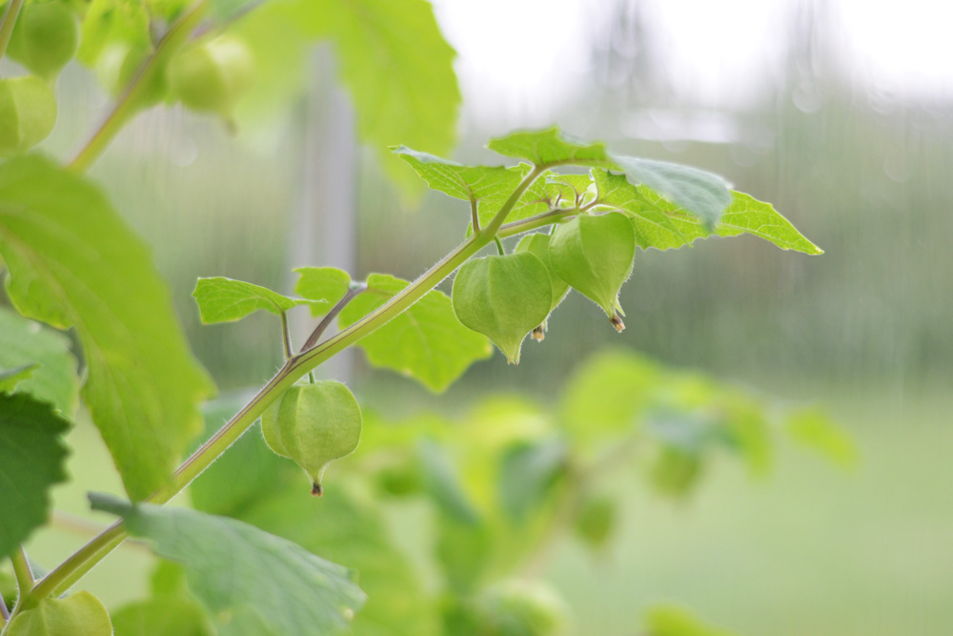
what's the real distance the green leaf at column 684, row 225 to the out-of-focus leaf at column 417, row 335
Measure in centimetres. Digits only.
12.0

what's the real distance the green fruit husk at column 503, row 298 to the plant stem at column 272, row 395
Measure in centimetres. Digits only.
8.1

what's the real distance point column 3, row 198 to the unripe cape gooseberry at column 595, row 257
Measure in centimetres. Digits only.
16.0

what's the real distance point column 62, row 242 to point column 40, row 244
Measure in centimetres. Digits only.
0.7

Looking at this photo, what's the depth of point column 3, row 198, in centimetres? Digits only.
27.3

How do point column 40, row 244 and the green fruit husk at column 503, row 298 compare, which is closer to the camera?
point column 40, row 244

